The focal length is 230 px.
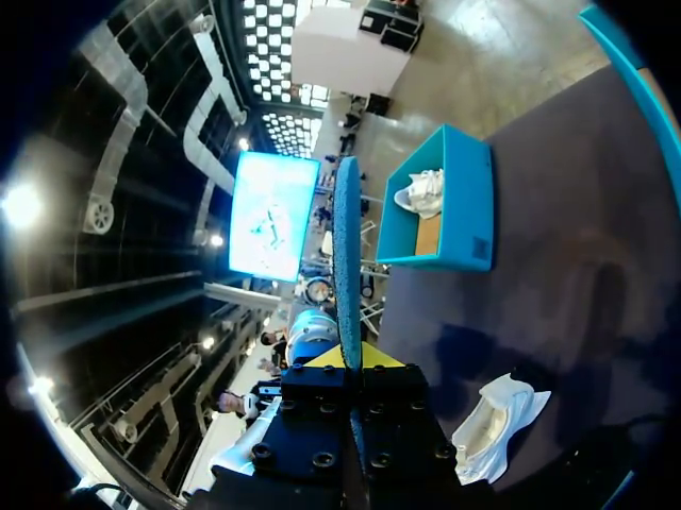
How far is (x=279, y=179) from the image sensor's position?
1.520m

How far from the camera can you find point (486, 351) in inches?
14.35

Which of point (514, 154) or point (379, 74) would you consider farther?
point (379, 74)

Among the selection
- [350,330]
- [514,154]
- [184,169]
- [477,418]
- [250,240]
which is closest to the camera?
[350,330]

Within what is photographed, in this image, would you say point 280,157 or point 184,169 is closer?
point 280,157

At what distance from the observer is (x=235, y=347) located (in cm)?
575.3

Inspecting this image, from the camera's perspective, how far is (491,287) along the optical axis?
0.397 meters

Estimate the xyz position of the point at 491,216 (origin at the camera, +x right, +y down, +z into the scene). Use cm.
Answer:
(28.6, -9.5, 40.5)

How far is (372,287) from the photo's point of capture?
3.644m

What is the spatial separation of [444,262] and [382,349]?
2.000ft

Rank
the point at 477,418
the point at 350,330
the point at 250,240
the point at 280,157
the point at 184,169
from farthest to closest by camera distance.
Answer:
the point at 184,169
the point at 250,240
the point at 280,157
the point at 477,418
the point at 350,330

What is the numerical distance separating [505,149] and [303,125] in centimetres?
714.2

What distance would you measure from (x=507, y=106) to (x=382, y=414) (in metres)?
1.939

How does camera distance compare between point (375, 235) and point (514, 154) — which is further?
point (375, 235)

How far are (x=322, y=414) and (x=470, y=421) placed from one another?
33.0 centimetres

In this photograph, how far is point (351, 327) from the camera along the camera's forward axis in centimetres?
8.3

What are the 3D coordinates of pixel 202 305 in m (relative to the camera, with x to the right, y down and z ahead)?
(-4.289, 1.242, 5.157)

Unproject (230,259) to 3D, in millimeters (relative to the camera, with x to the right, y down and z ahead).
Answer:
(-1083, -13, 1730)

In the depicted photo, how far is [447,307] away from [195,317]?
6.483 meters

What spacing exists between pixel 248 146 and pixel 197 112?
253.4cm

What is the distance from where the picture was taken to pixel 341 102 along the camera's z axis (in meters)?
5.432

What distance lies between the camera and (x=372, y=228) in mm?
4182

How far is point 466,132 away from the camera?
1630 millimetres
